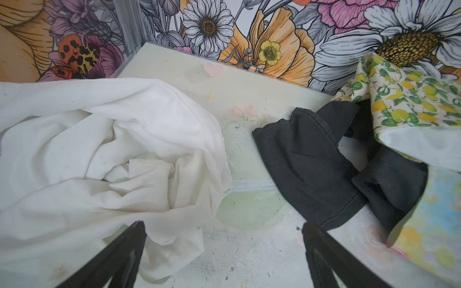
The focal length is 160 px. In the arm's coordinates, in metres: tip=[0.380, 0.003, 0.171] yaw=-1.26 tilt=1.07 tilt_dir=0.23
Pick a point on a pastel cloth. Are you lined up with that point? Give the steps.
Pastel cloth: pixel (415, 101)
Spot straight below the gripper: (205, 246)
Error right in the image ~ 0.348 m
Error up in the image ~ 0.196 m
Image right, in the arm's axes = (cos(yaw), sin(yaw)) = (cos(-1.26), sin(-1.26)) = (0.306, -0.952)
Image up, in the arm's axes = (-sin(yaw), cos(yaw)) = (0.952, 0.306)
Move = error right * image right + error up * image up = 0.348 * (0.306, -0.952) + 0.196 * (0.952, 0.306) = (0.293, -0.271) m
Target = tip + move = (0.380, 0.003) + (0.293, -0.271) = (0.673, -0.268) m
Length of the move = sqrt(0.293**2 + (-0.271)**2) = 0.399 m
Lined up (within 0.02 m)? 0.399 >= 0.02, so no
